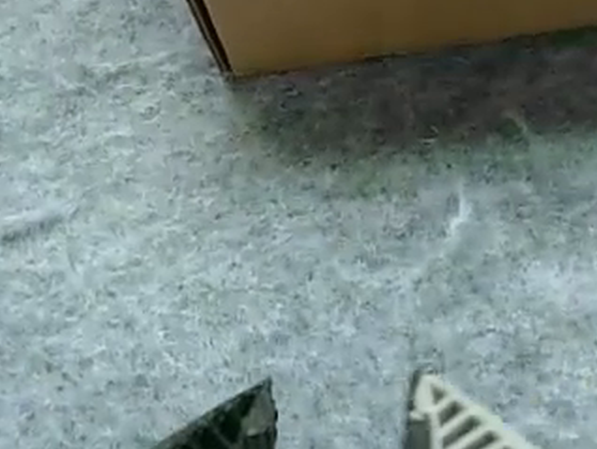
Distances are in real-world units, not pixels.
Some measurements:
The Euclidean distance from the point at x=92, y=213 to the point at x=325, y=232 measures 2 inches.
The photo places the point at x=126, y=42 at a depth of 8 inches.
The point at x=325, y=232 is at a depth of 7 inches.
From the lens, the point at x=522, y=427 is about 6 inches away.
